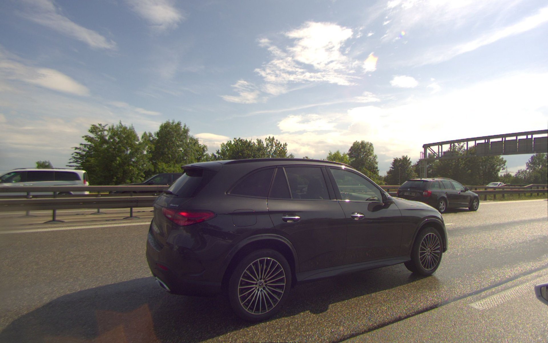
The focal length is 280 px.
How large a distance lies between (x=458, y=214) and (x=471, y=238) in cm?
480

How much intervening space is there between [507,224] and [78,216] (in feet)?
45.4

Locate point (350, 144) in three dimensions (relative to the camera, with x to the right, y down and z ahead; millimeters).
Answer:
(13723, -5154, 52013)

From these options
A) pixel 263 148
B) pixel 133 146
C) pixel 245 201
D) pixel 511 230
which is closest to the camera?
pixel 245 201

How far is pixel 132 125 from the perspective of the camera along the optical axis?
32499 mm

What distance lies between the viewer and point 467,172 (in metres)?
65.4

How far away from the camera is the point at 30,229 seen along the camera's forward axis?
22.6 feet

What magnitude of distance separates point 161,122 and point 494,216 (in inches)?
1512

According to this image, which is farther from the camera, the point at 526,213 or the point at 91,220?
the point at 526,213

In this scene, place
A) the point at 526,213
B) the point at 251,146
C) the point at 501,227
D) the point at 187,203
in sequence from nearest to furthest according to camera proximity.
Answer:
1. the point at 187,203
2. the point at 501,227
3. the point at 526,213
4. the point at 251,146

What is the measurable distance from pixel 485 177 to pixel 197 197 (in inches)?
3335

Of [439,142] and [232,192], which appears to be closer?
[232,192]

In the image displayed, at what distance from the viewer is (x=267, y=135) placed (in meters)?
42.0

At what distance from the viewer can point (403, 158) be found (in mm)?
67937

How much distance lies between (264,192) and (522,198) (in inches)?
940

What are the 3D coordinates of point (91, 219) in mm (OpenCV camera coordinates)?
(-5548, 1315, 8444)

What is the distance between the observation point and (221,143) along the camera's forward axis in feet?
159

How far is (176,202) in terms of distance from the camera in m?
2.64

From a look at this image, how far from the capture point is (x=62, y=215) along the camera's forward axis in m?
9.39

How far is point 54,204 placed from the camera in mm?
7985

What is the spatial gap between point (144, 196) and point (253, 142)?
133 ft

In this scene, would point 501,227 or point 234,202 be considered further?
point 501,227

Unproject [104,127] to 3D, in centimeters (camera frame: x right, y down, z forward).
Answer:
(-2366, -615, 3870)
